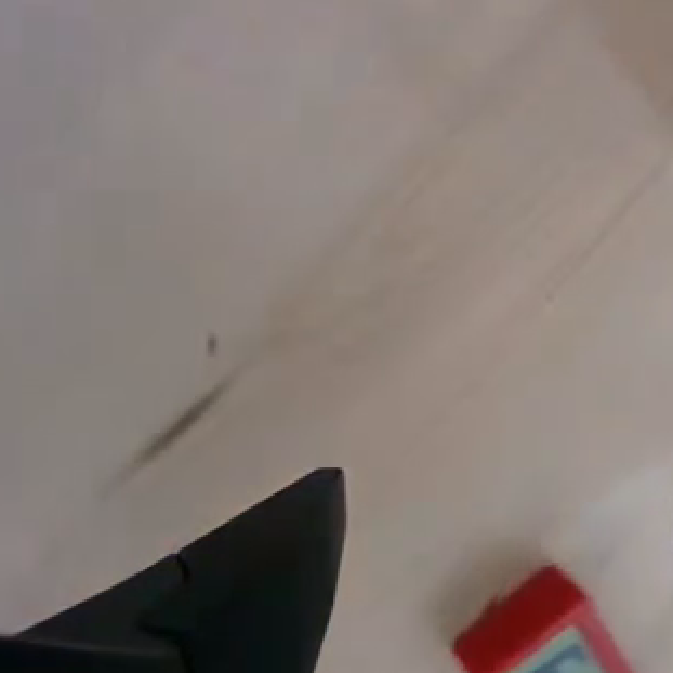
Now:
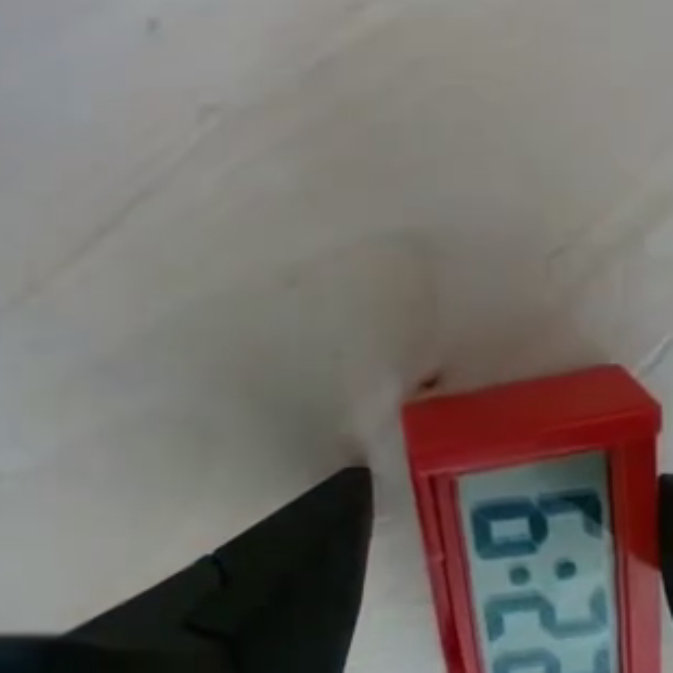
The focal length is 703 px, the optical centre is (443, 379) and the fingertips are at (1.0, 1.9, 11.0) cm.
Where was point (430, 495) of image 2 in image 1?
out of view
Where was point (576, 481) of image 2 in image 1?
[565, 643]
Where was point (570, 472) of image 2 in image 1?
[560, 641]
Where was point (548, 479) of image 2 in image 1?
[550, 650]
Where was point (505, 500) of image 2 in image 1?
[532, 671]
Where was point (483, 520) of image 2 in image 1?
out of view
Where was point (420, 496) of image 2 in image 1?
out of view
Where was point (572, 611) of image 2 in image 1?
out of view
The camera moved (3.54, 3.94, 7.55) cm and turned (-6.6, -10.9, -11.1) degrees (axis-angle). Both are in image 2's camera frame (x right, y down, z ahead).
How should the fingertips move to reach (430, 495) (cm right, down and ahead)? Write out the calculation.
In image 1: out of view, so can't triangulate
Depth ≈ 9.3 cm
Right of the camera = (x - centre x) × depth / focal length = (430 - 443) × 9.3 / 703 = -0.2 cm
Down from the camera = (y - centre y) × depth / focal length = (495 - 379) × 9.3 / 703 = 1.5 cm
Offset = (right, down, depth) - fingertips = (-0.2, 1.5, 9.3) - (1.0, 1.9, 11.0) = (-1.2, -0.4, -1.7) cm
Would the fingertips close on that exact spot? yes
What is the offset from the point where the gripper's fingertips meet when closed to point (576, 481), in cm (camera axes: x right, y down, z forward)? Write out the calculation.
In image 1: (565, 643)
Lens distortion: small
Without the rotation = (565, 643) rotated by (6.6, 10.9, 11.1) degrees = (654, 595)
Parallax in y = 595 - 481 = 114 px
Pixels from centre = 595 - 379 = 216 px
Depth = (focal length × move down - pixels from centre × move ahead) / parallax = (703 × 3.94 - 216 × 7.55) / 114 = (2769.82 - 1630.8) / 114 = 1139.02 / 114 = 10.0 cm
Right of the camera = (x - centre x) × depth / focal length = (576 - 443) × 10.0 / 703 = 1.9 cm
Down from the camera = (y - centre y) × depth / focal length = (481 - 379) × 10.0 / 703 = 1.5 cm
Offset = (right, down, depth) - fingertips = (1.9, 1.5, 10.0) - (1.0, 1.9, 11.0) = (0.9, -0.4, -1.0) cm
Would the fingertips close on that exact spot? yes
